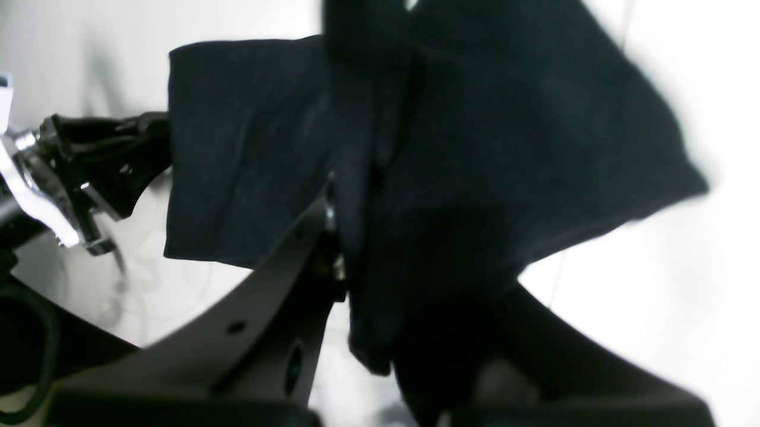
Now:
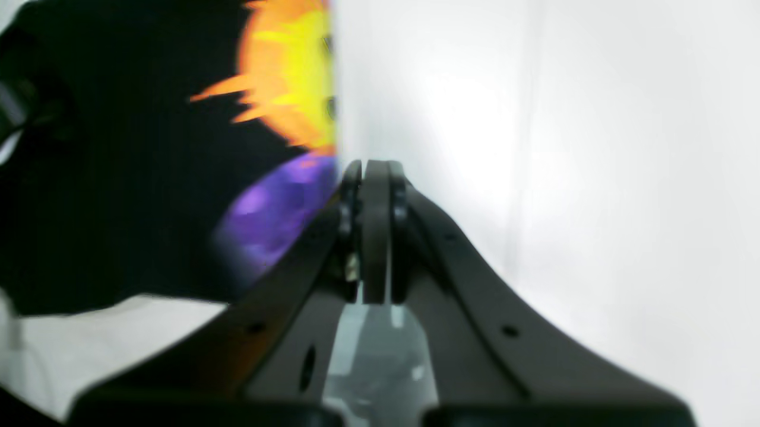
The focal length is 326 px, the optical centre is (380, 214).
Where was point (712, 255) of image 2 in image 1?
[706, 349]
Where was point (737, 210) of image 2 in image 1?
[739, 317]
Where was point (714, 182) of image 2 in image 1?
[724, 290]
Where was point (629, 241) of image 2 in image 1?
[636, 324]
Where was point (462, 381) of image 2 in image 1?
on the gripper
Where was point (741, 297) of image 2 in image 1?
[723, 388]
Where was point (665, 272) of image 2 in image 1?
[662, 355]
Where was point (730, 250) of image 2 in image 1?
[723, 349]
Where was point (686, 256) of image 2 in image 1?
[683, 346]
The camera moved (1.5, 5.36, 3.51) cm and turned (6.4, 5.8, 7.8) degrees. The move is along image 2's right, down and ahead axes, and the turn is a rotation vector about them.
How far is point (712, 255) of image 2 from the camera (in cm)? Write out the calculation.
Same point in image 1: (706, 349)
Lens distortion: small
Without the rotation = (706, 349) rotated by (-6.4, -5.8, -7.8) degrees = (674, 337)
Disparity in y = 337 - 255 = 82 px
Pixels from centre = 337 - 214 = 123 px
Depth = (focal length * move down - pixels from centre * move ahead) / disparity = (326 * 5.36 - 123 * 3.51) / 82 = (1747.36 - 431.73) / 82 = 1315.63 / 82 = 16.0 cm
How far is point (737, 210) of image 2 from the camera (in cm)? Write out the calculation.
Same point in image 1: (739, 317)
Lens distortion: too large to triangulate
Depth: about 15.4 cm
